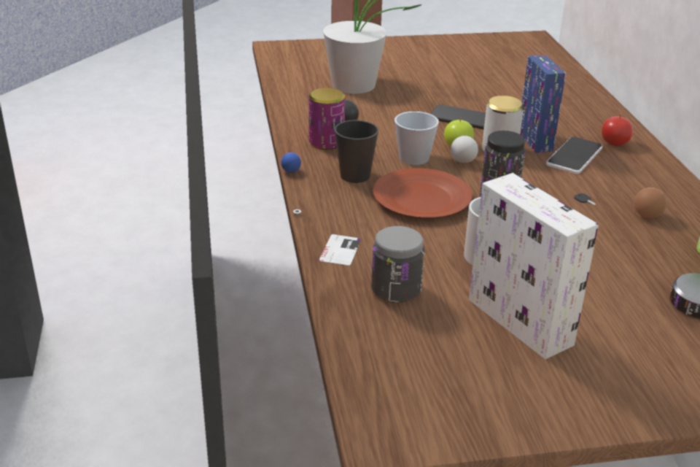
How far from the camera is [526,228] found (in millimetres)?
1256

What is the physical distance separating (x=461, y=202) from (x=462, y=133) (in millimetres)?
233

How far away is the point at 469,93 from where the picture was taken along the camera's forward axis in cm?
212.6

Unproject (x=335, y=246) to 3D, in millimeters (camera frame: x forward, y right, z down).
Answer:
(1546, -26, 22)

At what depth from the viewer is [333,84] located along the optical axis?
2124mm

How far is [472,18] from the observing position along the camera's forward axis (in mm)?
4669

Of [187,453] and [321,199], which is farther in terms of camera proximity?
[187,453]

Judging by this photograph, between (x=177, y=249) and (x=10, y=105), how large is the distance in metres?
1.336

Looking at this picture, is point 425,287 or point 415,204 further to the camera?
point 415,204

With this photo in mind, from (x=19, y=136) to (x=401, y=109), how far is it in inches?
76.03

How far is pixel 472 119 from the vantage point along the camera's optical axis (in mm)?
1982

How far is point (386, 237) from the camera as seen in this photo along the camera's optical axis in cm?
139.1

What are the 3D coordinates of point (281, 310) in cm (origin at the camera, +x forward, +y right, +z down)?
(250.9, -19.4, 21.6)

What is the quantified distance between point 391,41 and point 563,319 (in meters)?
1.315

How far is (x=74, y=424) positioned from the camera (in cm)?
211.6

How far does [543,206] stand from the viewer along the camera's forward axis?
1256 millimetres

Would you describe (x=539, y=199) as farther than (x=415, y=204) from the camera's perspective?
No
